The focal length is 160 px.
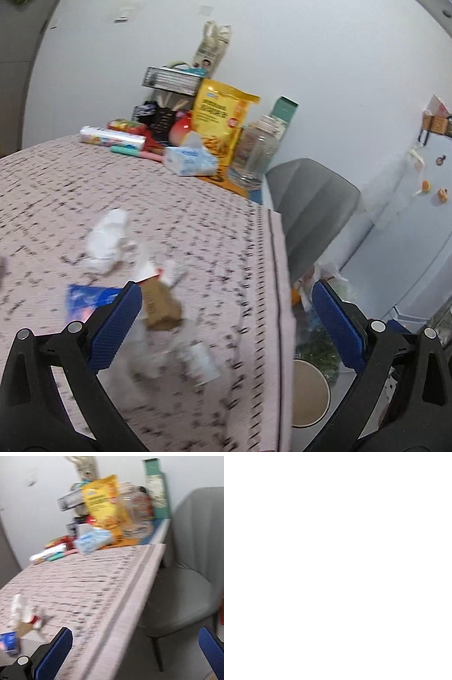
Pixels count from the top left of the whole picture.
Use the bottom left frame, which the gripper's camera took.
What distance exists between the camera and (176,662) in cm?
78.2

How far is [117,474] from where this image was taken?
2.901 feet

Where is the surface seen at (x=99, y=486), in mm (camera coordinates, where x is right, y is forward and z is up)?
(-70, 685, 385)

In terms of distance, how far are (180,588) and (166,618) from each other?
0.199 m

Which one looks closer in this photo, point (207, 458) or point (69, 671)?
point (69, 671)

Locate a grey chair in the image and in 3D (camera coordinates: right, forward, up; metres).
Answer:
(189, 565), at (0.441, 0.836, 0.023)

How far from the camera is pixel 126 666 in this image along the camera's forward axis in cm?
88.1

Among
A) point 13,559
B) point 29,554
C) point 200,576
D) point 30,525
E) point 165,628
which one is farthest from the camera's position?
point 13,559

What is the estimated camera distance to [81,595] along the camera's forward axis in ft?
1.177

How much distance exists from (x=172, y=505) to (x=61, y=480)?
0.836 m

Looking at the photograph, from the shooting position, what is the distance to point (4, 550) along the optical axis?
1.703 metres

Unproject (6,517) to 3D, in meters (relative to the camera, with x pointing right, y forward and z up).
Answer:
(-1.311, 1.566, 0.627)

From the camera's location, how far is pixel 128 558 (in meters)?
0.467

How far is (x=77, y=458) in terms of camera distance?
2.569 ft

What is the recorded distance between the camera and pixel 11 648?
0.234 metres

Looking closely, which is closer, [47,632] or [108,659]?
[108,659]

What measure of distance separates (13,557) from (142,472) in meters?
1.842

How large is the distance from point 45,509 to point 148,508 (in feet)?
3.059
